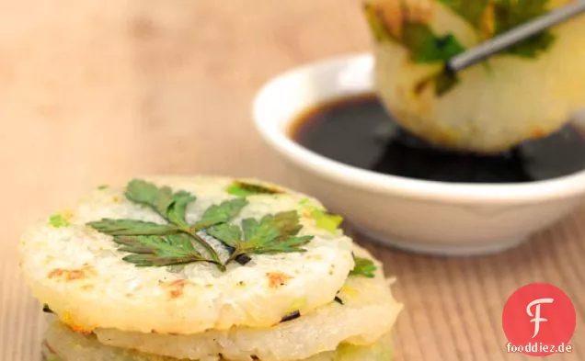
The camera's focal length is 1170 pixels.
From where the picture was taken, the herb stem is about 10.0 inches away.
The distance from the green herb garnish at (167, 233) to the herb stem at (204, 245) is 0.4 inches.
